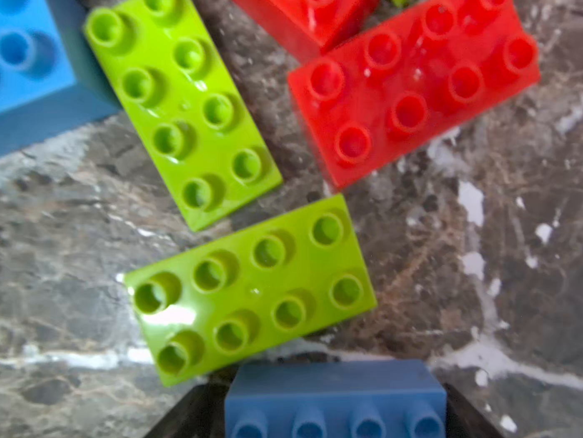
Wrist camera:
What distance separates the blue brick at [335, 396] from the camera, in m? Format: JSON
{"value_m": 0.075}
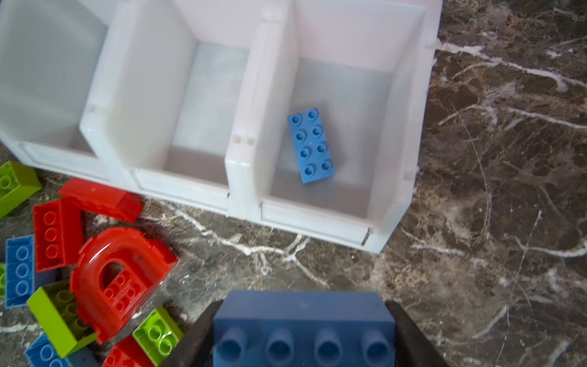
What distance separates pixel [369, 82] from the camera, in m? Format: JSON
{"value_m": 0.234}
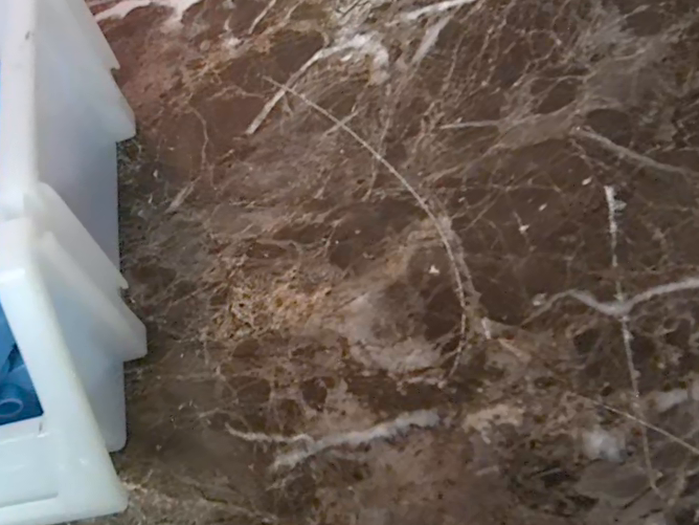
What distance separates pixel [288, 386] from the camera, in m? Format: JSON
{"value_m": 0.210}
